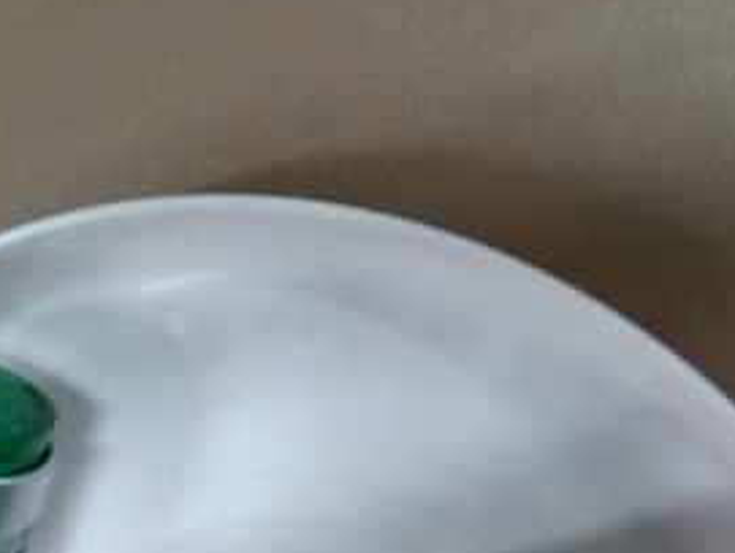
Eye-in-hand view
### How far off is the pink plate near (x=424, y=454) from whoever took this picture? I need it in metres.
0.149 metres

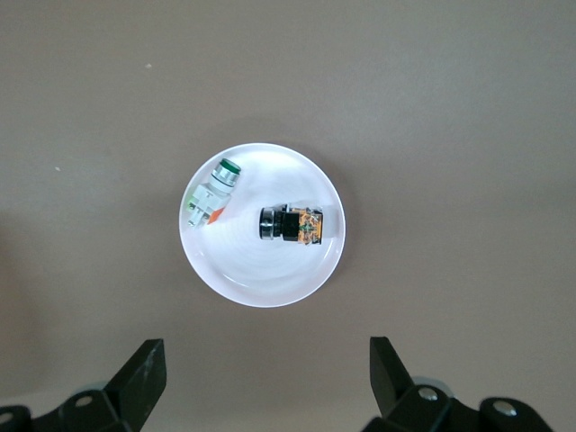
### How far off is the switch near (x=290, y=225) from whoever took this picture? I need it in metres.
0.367 metres

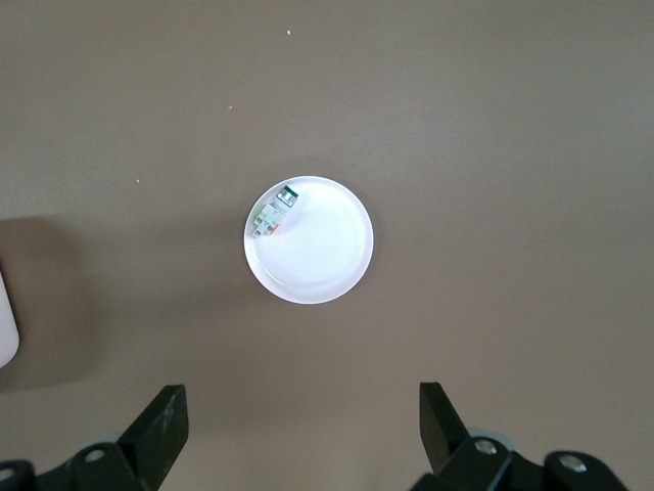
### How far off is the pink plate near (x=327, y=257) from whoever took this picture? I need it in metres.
0.586 metres

